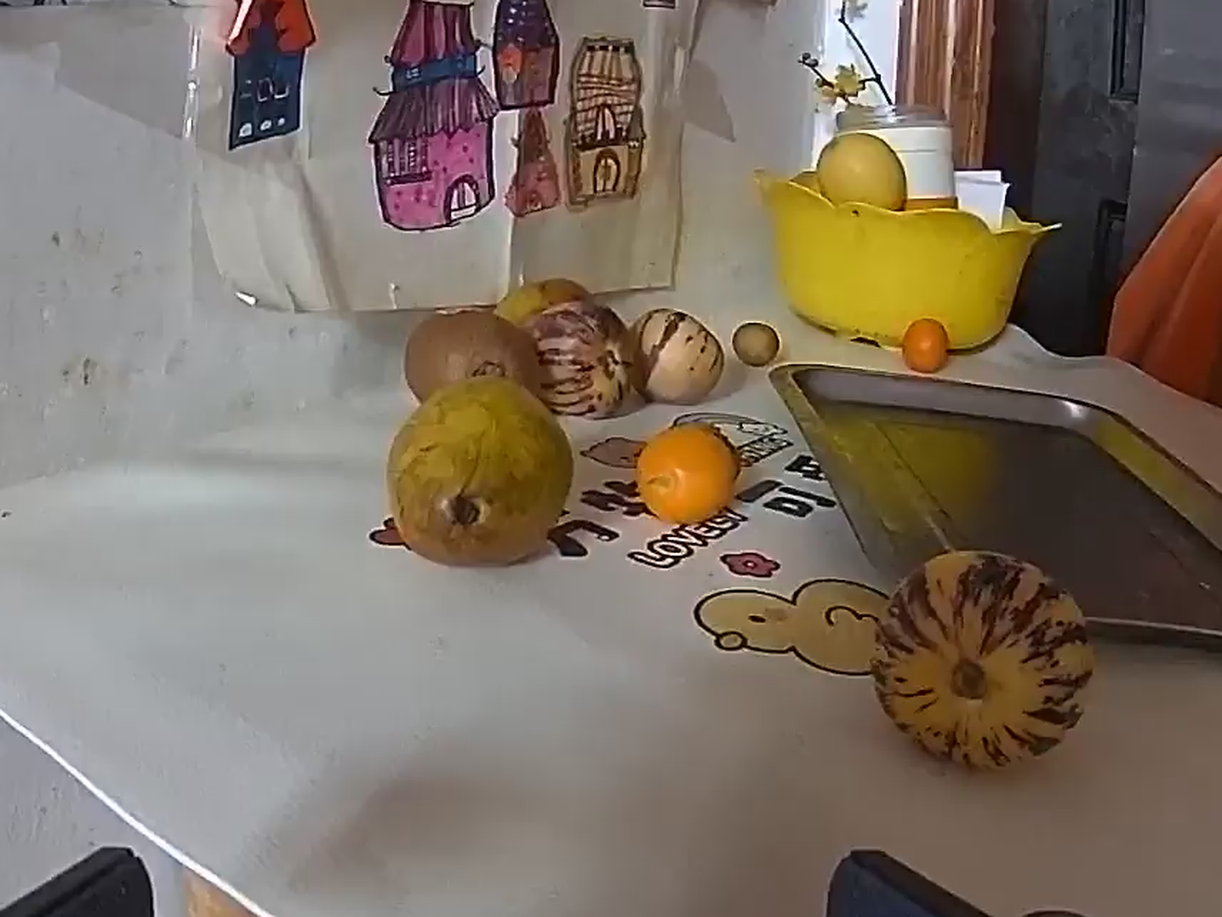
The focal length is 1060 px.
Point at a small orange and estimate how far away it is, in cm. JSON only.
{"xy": [690, 472], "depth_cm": 34.7}
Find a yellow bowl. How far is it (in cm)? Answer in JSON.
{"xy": [864, 272], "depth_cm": 61.8}
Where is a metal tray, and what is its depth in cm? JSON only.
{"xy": [935, 466], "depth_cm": 44.5}
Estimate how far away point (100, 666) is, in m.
0.26
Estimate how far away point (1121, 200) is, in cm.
81.1
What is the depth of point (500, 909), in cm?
18.7
